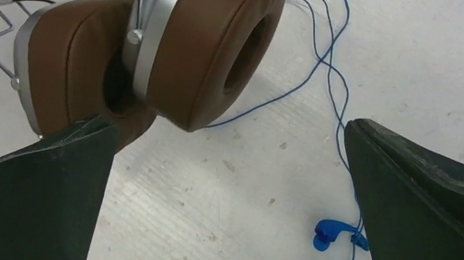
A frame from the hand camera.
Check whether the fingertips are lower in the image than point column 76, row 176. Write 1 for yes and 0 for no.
0
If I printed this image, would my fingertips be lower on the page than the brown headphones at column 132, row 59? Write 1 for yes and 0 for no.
1
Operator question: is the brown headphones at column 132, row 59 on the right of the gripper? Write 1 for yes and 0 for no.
0
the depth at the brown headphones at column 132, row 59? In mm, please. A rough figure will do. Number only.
168
